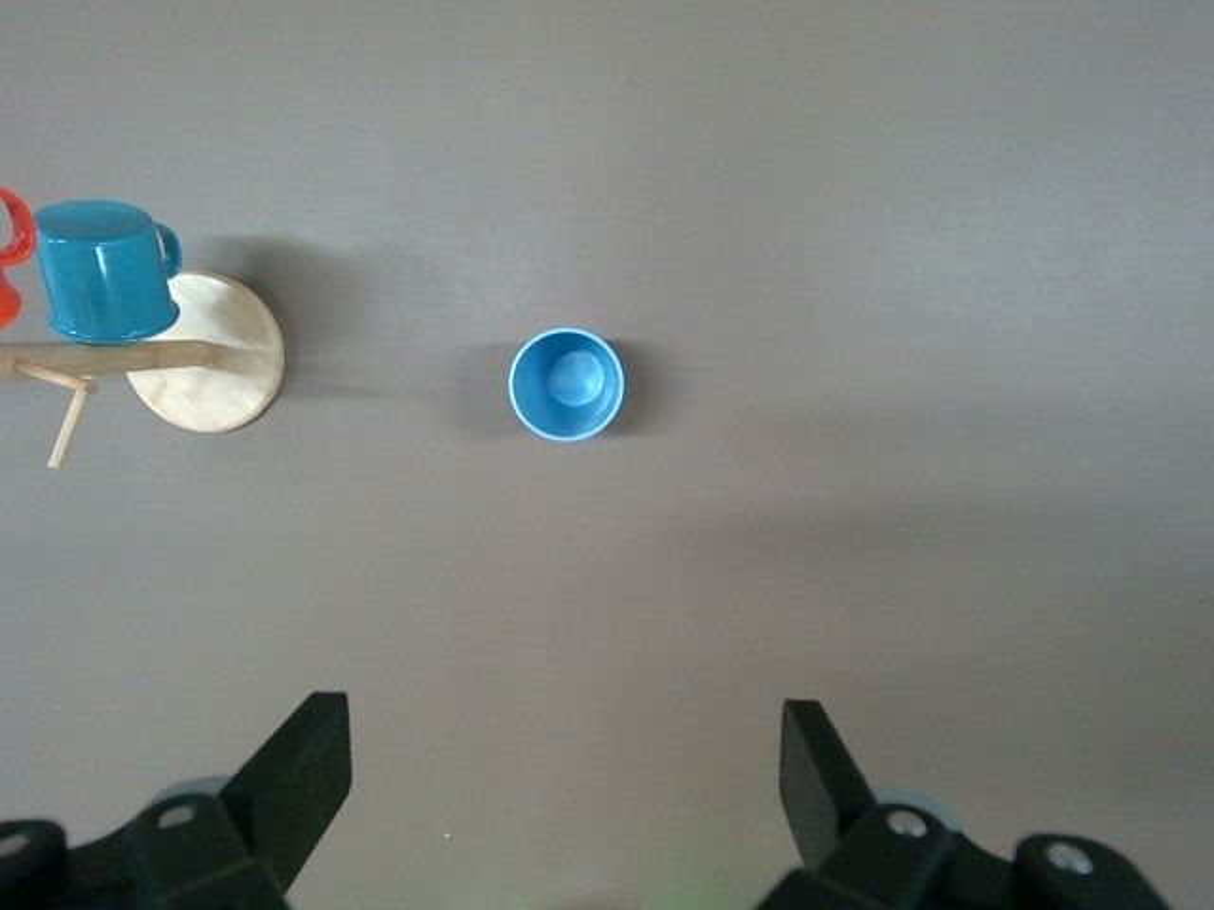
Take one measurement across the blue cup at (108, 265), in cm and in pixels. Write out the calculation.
Real span ~ 9.0 cm
Edges: (108, 201), (108, 344)
Apparent span = 344 - 201 = 143 px
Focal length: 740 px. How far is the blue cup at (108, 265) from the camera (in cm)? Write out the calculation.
Distance from the camera = focal length * real span / apparent span = 740 * 9.0 / 143 = 46.6 cm
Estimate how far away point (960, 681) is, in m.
0.656
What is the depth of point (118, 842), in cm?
10.5
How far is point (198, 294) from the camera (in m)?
0.585
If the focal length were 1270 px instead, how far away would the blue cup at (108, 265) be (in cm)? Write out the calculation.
Distance from the camera = focal length * real span / apparent span = 1270 * 9.0 / 143 = 79.9 cm
